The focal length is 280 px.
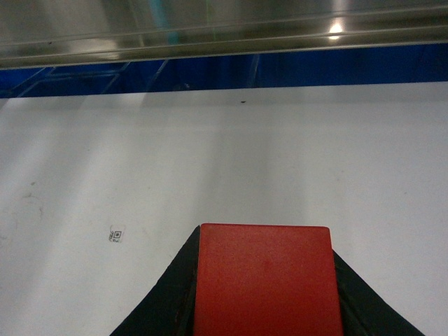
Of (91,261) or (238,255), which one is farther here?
(91,261)

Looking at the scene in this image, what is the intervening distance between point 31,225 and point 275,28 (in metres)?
0.357

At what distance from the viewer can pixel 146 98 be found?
42.9cm

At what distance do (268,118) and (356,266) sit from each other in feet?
0.664

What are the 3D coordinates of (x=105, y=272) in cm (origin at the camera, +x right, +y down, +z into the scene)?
(-12.5, 9.8, 28.1)

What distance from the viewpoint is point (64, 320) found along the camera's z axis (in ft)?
0.860

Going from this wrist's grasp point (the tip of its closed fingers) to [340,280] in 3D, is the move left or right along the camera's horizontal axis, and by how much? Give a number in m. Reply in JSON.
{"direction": "right", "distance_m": 0.020}

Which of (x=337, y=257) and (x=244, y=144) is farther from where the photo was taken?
(x=244, y=144)

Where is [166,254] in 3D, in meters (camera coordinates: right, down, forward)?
(-0.064, 0.080, 0.282)

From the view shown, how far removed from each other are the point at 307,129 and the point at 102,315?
29.6 centimetres

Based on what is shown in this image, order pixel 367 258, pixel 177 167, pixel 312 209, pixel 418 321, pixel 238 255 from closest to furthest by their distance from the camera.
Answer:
pixel 238 255, pixel 418 321, pixel 367 258, pixel 312 209, pixel 177 167

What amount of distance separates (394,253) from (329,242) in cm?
21.6

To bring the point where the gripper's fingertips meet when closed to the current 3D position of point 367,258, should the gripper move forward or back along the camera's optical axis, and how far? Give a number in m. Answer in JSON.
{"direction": "forward", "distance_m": 0.148}

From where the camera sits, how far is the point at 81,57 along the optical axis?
0.365 metres

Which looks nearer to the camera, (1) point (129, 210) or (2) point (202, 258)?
(2) point (202, 258)

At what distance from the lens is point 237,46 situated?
0.317 meters

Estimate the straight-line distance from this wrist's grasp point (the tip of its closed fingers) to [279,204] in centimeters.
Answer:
19.7

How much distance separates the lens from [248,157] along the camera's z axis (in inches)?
13.14

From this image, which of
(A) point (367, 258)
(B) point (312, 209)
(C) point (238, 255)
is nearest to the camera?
(C) point (238, 255)

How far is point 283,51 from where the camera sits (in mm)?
311

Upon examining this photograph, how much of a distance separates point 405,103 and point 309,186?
173mm

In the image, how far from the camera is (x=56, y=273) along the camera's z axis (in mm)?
289

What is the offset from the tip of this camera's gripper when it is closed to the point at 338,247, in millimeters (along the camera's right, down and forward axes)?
(91, 44, 158)

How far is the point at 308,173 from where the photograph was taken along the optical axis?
12.14 inches

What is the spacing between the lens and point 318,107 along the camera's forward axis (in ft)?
1.187

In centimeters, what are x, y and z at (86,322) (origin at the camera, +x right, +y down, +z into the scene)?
(-13.3, 13.6, 25.8)

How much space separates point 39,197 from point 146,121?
168mm
